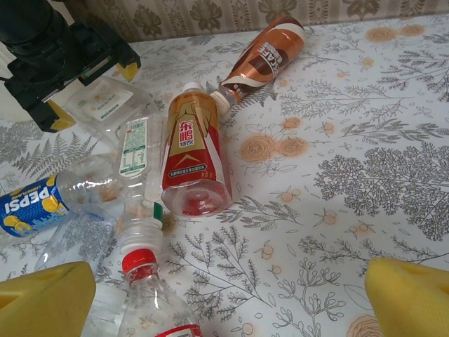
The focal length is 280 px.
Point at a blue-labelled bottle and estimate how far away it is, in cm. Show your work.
Position in the image: (39, 205)
Edges: (45, 177), (64, 217)
Size in pixels = sqrt((64 - 45)^2 + (217 - 177)^2) = 44 px
Actual size ≈ 5.1 cm
Depth = focal length * actual size / size in pixels = 280 * 5.1 / 44 = 32.5 cm
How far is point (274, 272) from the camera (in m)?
0.25
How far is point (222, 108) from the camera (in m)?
0.37
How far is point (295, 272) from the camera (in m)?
0.24
